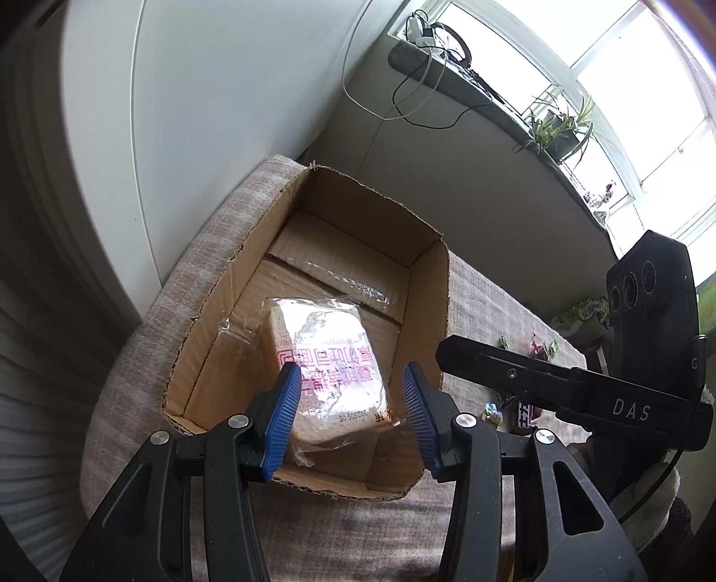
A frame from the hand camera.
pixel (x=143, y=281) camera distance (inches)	6.4
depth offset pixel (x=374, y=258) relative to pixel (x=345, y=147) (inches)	-13.9
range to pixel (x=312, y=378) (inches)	6.7
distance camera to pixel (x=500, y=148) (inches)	21.5
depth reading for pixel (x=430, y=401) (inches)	3.3
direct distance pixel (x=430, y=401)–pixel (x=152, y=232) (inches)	8.0
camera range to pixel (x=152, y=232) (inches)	6.2
